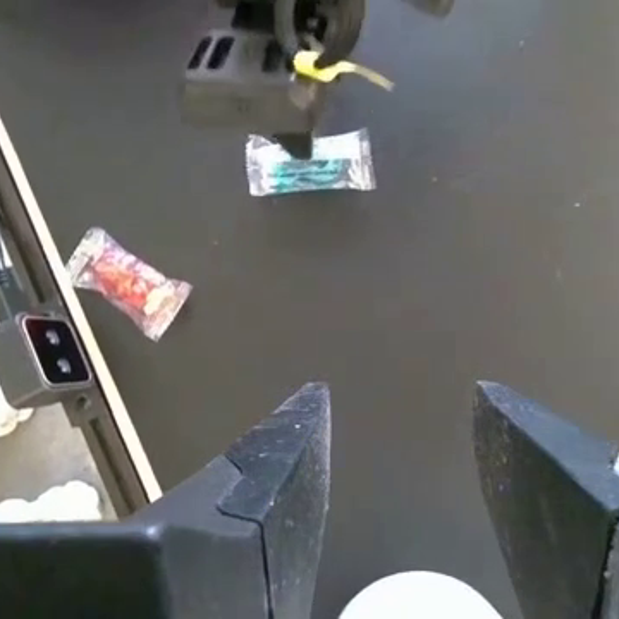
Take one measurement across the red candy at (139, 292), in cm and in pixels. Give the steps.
Physical size ≈ 7.9 cm
Endpoints: (74, 250), (175, 315)
Apparent size = sqrt((175 - 74)^2 + (315 - 250)^2) = 120 px
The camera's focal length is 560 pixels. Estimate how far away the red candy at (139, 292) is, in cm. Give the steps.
Depth = focal length * physical size / apparent size = 560 * 7.9 / 120 = 36.9 cm
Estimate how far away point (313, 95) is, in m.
0.213
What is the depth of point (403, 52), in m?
0.361
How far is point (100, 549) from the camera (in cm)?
3.4
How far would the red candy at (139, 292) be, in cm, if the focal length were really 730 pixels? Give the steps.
Depth = focal length * physical size / apparent size = 730 * 7.9 / 120 = 48.1 cm
